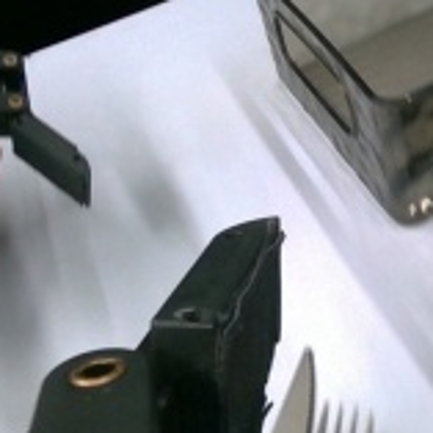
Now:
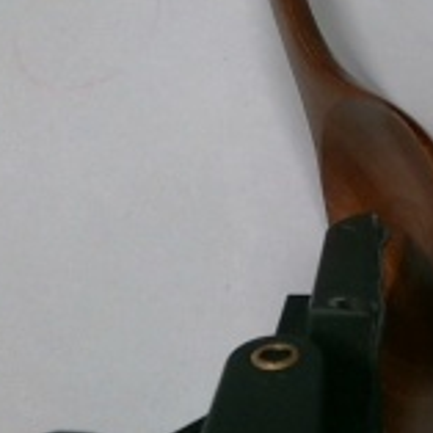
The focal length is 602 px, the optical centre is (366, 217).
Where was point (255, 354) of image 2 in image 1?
on the gripper
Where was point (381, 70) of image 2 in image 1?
out of view
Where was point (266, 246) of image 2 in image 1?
out of view
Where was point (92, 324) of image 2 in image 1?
out of view
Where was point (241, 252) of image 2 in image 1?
out of view
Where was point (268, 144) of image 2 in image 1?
out of view
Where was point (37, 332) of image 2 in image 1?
out of view
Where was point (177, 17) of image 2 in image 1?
out of view
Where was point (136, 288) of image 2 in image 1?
out of view
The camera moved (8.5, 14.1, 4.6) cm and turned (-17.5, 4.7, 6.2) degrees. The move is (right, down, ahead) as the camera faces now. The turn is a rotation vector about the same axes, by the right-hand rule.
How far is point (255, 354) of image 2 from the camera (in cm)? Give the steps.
In image 1: it moves with the camera, so can't triangulate
Depth ≈ 6.7 cm
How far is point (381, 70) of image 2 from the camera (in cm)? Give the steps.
In image 1: out of view, so can't triangulate
Depth ≈ 13.4 cm
